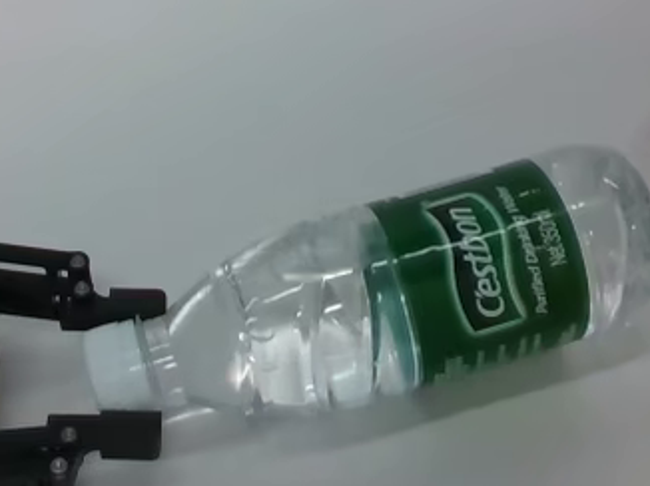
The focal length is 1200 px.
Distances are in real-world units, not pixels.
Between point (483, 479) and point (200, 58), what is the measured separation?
0.25 metres

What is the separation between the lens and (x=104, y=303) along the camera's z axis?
37.2cm

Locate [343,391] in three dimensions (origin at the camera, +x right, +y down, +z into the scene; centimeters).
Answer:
(0.5, 4.2, 34.3)

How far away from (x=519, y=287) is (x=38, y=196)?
8.52 inches

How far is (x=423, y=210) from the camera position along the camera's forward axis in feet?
1.18

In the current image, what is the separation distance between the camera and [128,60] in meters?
0.54

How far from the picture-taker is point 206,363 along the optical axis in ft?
1.13

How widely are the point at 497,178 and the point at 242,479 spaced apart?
0.394ft

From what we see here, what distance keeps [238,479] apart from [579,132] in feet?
0.65

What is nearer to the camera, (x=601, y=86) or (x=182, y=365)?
(x=182, y=365)

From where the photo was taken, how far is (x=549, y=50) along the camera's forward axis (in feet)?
1.69

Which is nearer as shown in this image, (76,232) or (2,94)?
(76,232)

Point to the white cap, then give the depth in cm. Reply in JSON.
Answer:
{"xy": [118, 365], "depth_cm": 34.9}

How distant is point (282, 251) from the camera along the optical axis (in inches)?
14.31

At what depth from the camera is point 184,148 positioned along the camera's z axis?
1.612ft

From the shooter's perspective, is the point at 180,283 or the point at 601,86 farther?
the point at 601,86

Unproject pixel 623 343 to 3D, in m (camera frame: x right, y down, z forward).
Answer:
(0.096, 0.032, 0.395)

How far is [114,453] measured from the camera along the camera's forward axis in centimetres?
33.6
